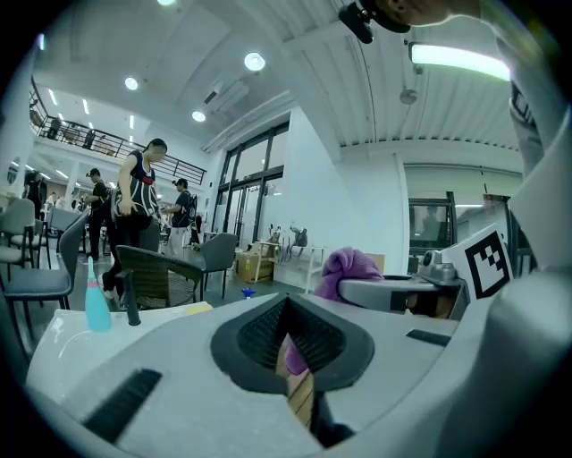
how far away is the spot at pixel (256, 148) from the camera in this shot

439.2 cm

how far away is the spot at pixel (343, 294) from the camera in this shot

12.7 cm

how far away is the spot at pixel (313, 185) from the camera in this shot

262.1 cm

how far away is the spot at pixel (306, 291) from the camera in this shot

192.4 cm

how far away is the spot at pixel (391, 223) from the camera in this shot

176.4 cm

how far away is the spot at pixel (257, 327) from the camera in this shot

7.0 cm

